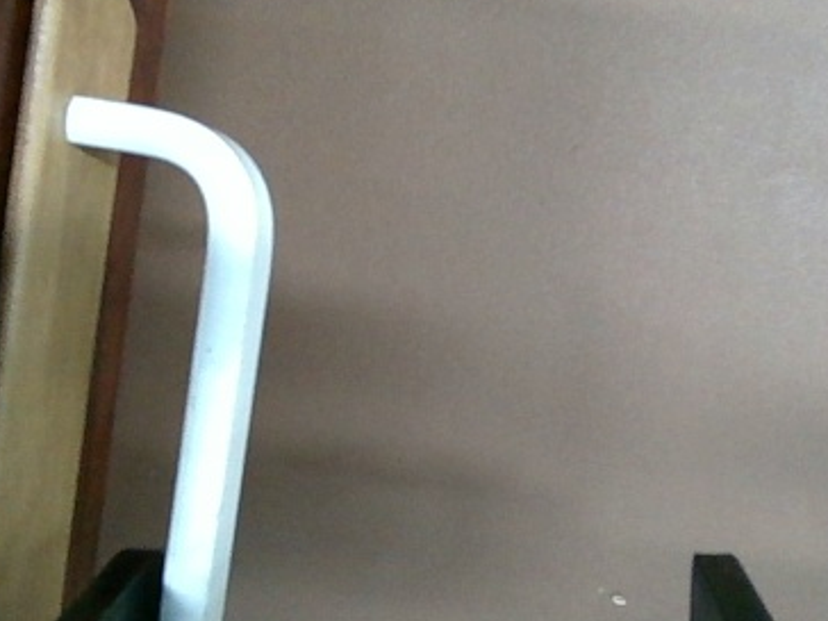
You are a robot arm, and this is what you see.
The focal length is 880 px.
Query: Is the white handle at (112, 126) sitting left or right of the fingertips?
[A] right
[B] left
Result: B
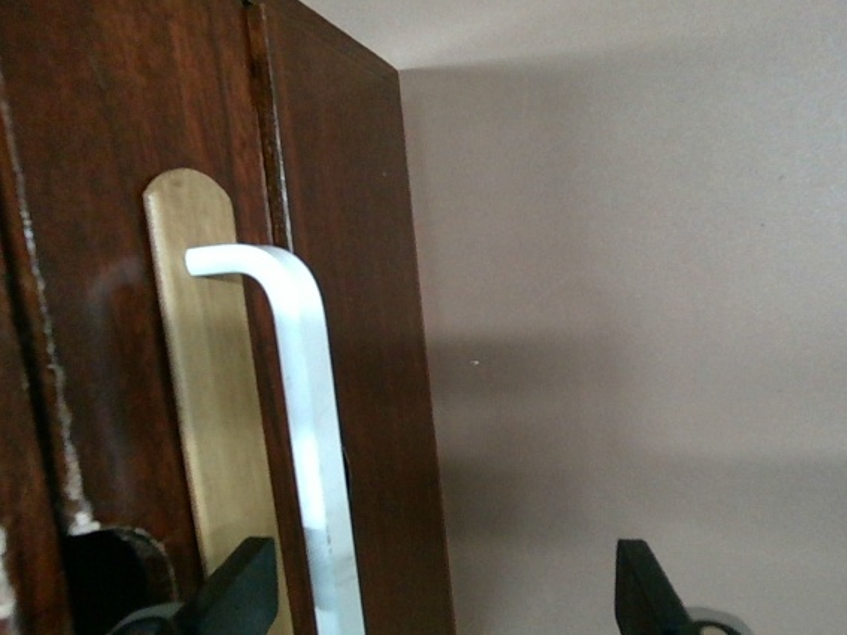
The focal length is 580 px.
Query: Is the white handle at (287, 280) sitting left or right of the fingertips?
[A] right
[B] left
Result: B
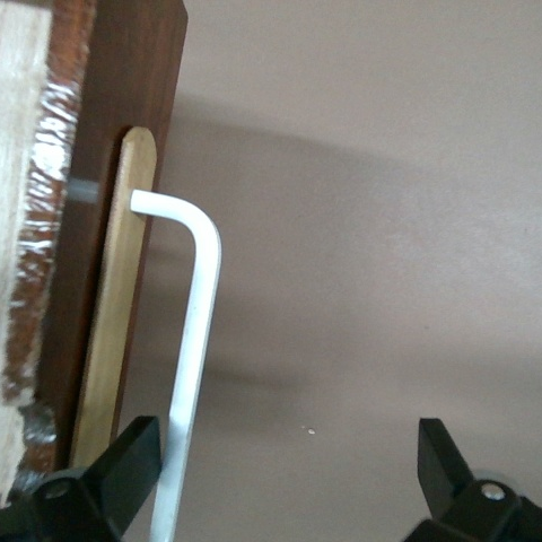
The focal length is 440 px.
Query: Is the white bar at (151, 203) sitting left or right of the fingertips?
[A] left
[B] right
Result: A
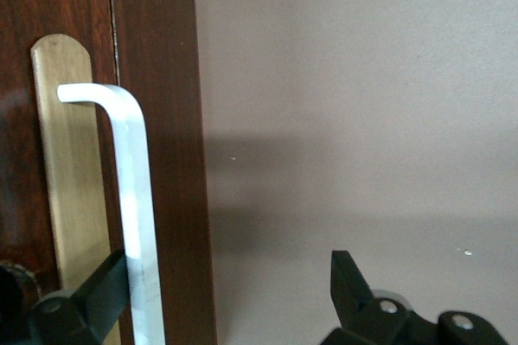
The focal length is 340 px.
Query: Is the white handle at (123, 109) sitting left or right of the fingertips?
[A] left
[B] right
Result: A
